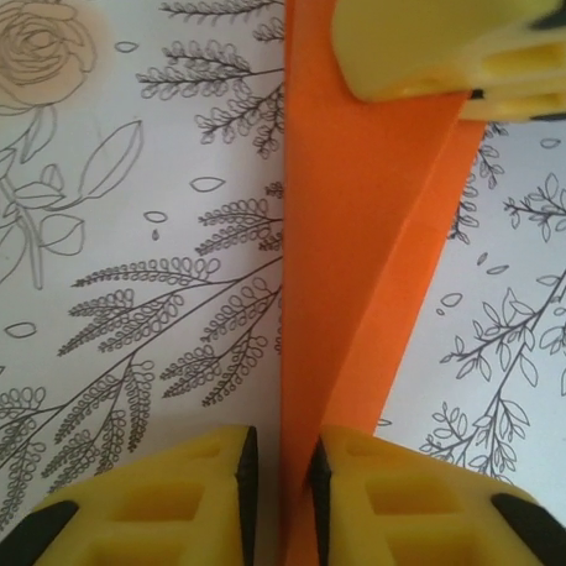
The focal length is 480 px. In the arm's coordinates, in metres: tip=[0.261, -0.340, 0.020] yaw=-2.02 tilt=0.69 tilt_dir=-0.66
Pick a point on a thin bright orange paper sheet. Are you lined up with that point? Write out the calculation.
Thin bright orange paper sheet: at (375, 171)
Going straight down, the gripper lands at: (285, 446)
Gap right in the picture ≈ 0.012 m
Gap up in the picture ≈ 0.047 m
Picture right, in the arm's axes = (cos(yaw), sin(yaw)) = (cos(-2.02), sin(-2.02)) = (-0.434, -0.901)
Picture up, in the arm's axes = (-sin(yaw), cos(yaw)) = (0.901, -0.434)
Move = gap right × picture right + gap up × picture up = 0.012 × (-0.434, -0.901) + 0.047 × (0.901, -0.434) = (0.037, -0.031) m
Goal = tip + move = (0.261, -0.340) + (0.037, -0.031) = (0.298, -0.371) m
Distance to move = √(0.037² + (-0.031)²) = 0.048 m
Lined up (within 0.02 m)? 0.048 ≥ 0.02, so no
